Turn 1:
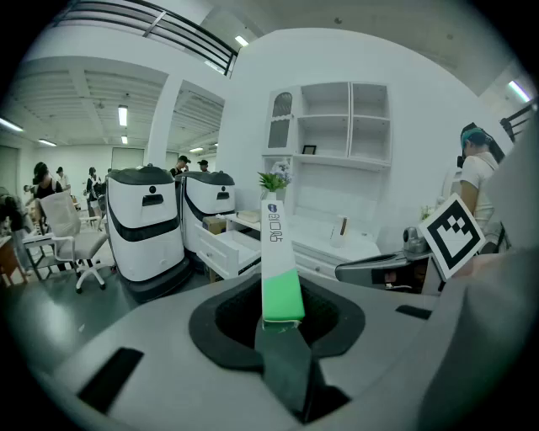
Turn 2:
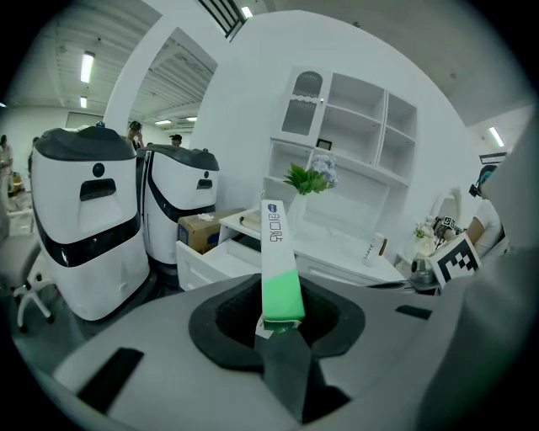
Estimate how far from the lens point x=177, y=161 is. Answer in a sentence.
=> I'd say 65.3 cm.
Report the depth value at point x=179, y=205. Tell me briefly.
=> About 72.6 cm.
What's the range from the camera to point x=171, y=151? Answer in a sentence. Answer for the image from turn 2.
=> It's 63.9 cm away.
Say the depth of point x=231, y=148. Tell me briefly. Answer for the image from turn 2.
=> Maybe 114.6 cm.
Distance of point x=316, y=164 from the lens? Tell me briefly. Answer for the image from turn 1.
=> About 108.6 cm from the camera.
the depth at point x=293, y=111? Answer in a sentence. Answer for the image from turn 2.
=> It's about 69.9 cm away.
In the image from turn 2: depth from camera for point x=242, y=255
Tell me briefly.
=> Close to 64.1 cm.
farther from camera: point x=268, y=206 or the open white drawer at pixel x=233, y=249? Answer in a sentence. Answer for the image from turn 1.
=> It would be the open white drawer at pixel x=233, y=249.
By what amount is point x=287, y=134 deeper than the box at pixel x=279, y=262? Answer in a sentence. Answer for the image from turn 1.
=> Point x=287, y=134 sits 82.1 cm further back.
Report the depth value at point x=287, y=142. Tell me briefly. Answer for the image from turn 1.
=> Roughly 93.1 cm from the viewpoint.
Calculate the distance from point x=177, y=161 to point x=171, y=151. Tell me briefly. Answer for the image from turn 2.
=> Somewhere around 8.4 cm.
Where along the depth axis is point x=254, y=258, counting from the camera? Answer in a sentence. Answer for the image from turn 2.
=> It's roughly 62.3 cm from the lens.
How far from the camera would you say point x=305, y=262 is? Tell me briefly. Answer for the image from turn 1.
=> 60.1 cm from the camera.
